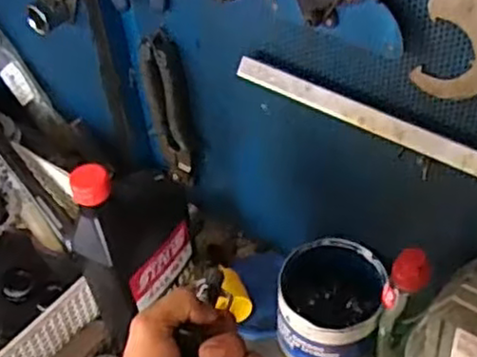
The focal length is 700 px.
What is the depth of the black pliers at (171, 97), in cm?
73.3
